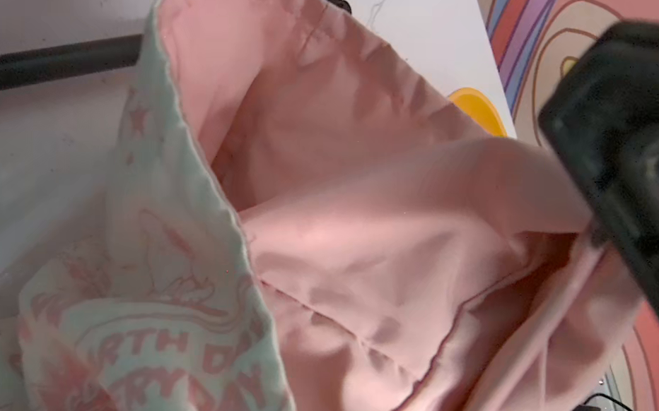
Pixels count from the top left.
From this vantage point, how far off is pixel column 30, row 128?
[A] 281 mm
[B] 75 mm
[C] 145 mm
[A]
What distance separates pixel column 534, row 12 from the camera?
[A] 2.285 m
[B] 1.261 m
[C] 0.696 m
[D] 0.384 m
[C]
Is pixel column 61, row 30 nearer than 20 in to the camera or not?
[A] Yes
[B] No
[A]
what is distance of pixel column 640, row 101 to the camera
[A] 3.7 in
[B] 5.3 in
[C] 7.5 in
[A]
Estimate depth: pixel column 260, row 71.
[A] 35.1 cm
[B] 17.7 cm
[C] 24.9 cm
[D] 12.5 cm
[C]
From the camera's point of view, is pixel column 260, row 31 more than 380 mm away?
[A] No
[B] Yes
[A]
